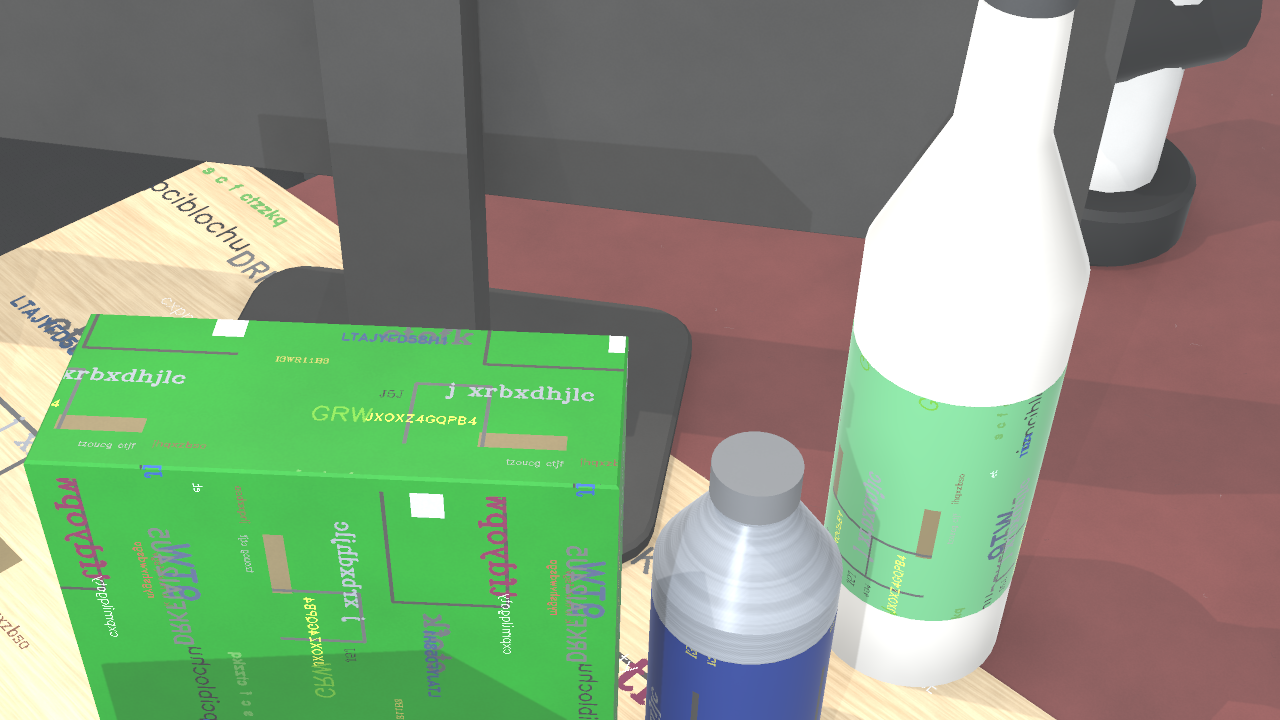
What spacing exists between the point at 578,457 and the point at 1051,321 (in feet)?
0.589

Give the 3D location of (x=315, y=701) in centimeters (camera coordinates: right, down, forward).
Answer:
(-10.0, 10.5, 51.0)

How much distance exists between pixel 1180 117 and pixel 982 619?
0.463 metres

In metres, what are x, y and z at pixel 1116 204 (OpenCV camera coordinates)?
(0.246, -0.080, 0.854)

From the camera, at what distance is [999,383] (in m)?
0.552

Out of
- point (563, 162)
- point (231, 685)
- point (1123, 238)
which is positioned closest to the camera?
point (231, 685)

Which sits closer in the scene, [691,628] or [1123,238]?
[691,628]

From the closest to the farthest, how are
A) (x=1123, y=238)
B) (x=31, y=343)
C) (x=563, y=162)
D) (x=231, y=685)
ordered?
(x=231, y=685), (x=563, y=162), (x=31, y=343), (x=1123, y=238)

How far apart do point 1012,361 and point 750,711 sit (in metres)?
0.148

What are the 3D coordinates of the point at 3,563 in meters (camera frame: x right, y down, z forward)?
(-0.266, 0.085, 0.693)

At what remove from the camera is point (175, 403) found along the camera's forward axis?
0.466m

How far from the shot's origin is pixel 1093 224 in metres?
0.851

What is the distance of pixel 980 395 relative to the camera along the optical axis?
55.5cm

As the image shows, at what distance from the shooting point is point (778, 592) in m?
0.537

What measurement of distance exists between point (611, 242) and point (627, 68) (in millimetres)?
249

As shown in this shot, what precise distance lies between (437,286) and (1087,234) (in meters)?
0.361

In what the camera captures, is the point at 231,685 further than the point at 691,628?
No

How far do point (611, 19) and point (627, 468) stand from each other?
8.19 inches

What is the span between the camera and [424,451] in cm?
45.4

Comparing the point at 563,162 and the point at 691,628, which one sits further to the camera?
the point at 563,162

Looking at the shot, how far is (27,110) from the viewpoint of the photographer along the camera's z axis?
69.1 centimetres

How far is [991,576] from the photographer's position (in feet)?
2.045

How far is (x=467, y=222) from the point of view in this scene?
2.159ft
